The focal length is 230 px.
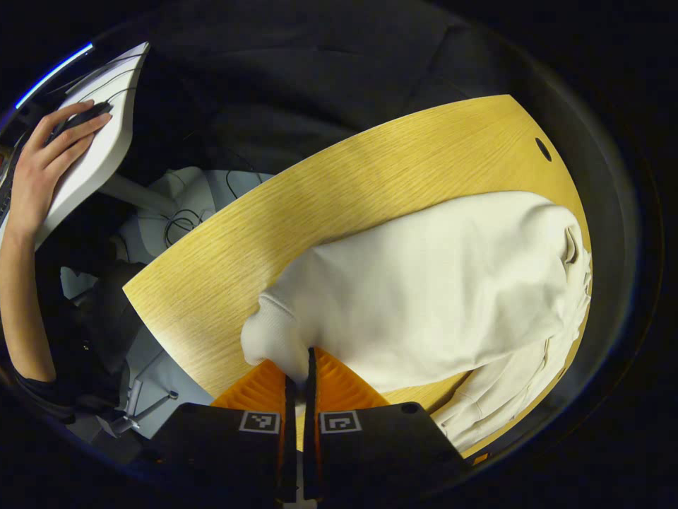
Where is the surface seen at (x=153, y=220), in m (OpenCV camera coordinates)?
(-0.870, -0.197, 0.798)

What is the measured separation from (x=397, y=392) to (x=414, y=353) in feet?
0.156

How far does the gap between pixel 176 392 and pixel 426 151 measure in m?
1.399

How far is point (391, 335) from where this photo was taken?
0.481ft

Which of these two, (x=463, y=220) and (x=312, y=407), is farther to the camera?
(x=463, y=220)

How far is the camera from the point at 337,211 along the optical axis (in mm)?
148

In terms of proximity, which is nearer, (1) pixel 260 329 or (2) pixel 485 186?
(1) pixel 260 329

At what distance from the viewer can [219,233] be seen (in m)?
0.132

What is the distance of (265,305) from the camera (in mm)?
124

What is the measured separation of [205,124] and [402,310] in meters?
0.917

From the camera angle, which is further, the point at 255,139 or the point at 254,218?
the point at 255,139

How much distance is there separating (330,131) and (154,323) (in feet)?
2.954

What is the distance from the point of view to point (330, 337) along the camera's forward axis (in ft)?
0.453

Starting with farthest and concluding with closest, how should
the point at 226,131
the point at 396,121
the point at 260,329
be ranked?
the point at 226,131
the point at 396,121
the point at 260,329

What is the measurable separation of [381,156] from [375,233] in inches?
2.74

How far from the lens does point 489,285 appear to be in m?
0.162

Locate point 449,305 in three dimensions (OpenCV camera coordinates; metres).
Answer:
(0.086, 0.043, 0.156)

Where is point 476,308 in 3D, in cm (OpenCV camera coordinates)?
(11.6, 4.9, 15.9)

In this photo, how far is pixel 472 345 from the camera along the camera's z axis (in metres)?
0.157

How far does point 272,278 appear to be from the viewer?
0.137m

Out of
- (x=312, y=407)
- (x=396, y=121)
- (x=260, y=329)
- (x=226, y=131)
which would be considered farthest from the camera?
(x=226, y=131)

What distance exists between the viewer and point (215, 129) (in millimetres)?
641

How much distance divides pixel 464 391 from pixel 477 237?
0.530 feet
